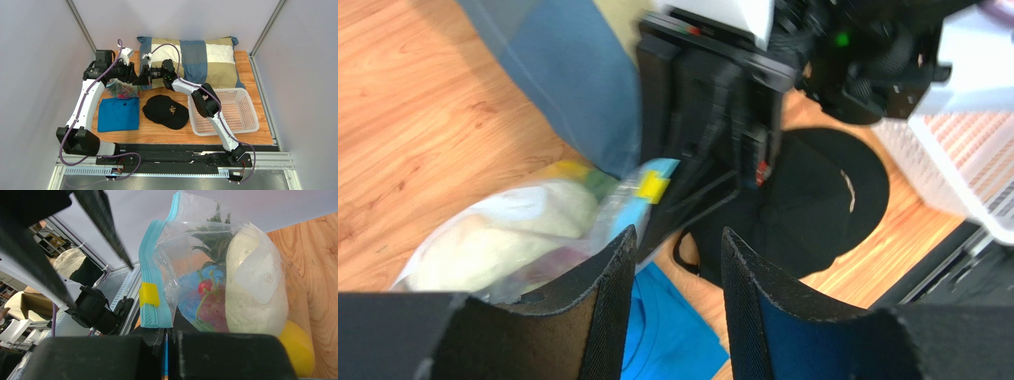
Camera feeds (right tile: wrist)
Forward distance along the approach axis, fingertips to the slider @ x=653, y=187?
Approximately 31 mm.

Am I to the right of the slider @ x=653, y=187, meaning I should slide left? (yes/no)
yes

